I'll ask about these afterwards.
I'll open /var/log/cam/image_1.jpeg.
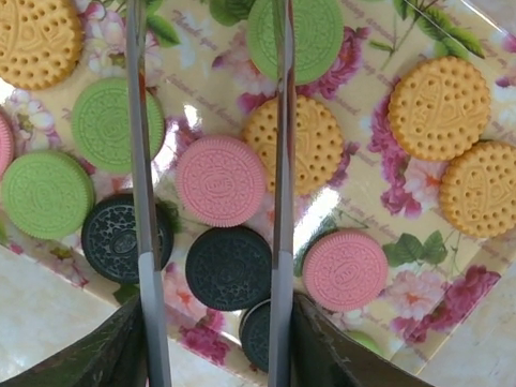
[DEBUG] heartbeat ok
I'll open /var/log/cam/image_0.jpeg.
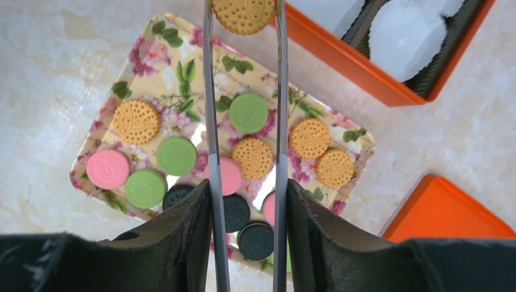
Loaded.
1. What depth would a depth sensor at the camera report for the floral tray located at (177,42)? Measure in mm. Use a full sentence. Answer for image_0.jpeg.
Seen from the camera, the floral tray located at (177,42) lies at a depth of 287 mm.
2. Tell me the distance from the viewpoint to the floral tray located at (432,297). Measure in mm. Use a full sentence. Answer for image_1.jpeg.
Seen from the camera, the floral tray located at (432,297) lies at a depth of 260 mm.
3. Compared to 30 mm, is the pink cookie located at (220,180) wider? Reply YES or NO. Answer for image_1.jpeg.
YES.
